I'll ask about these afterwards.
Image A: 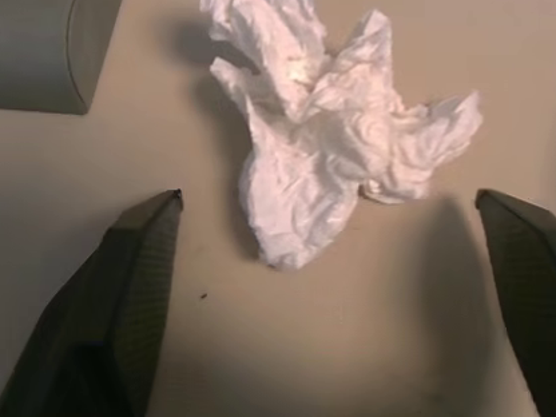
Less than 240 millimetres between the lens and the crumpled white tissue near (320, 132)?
yes

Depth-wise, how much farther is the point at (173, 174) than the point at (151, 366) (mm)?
around 39 millimetres

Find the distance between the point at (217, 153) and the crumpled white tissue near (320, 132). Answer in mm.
around 32 millimetres

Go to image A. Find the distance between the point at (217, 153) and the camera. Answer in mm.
around 140 millimetres

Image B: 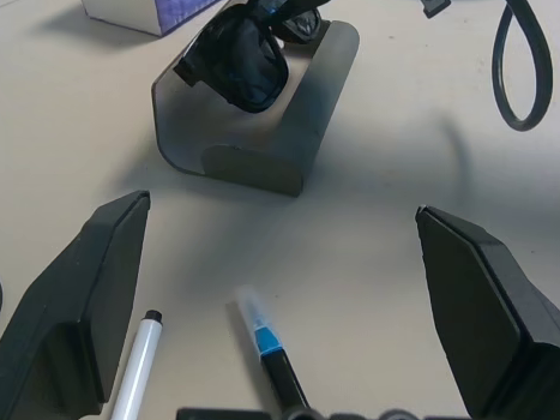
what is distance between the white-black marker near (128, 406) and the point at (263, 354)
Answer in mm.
around 57 millimetres

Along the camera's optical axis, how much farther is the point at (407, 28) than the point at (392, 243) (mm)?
around 152 millimetres

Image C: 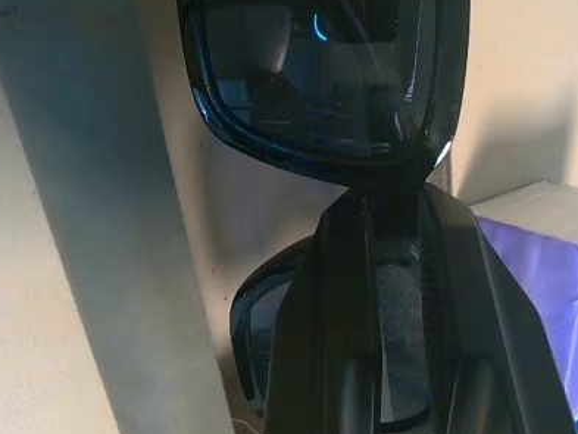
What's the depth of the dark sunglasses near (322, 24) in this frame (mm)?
around 112 millimetres

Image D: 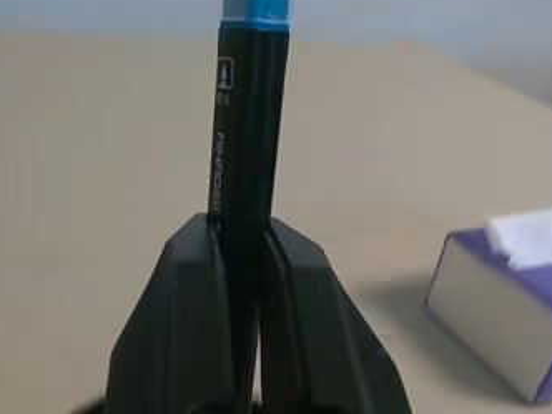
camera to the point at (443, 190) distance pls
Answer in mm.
around 609 millimetres

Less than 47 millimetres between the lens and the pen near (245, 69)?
no

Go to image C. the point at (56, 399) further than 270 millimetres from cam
no

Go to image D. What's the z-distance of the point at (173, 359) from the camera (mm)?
around 83 millimetres

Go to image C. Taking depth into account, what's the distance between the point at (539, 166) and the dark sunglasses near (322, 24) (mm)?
around 203 millimetres

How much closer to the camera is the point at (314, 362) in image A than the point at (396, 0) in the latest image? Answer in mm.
1095 millimetres

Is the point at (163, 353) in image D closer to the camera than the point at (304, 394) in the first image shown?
yes

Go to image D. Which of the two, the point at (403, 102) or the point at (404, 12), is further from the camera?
the point at (404, 12)

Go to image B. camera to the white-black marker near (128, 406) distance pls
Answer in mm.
around 187 millimetres

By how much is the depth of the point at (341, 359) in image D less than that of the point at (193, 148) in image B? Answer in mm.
194 millimetres

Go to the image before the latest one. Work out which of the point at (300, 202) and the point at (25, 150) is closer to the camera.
the point at (25, 150)

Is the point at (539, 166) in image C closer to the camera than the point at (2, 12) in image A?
no

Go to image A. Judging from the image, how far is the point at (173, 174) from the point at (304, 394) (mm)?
around 63 millimetres

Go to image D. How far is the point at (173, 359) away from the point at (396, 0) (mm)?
around 1214 millimetres

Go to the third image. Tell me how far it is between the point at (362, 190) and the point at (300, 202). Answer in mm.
around 61 millimetres

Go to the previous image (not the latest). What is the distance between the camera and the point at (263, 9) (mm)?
around 112 millimetres

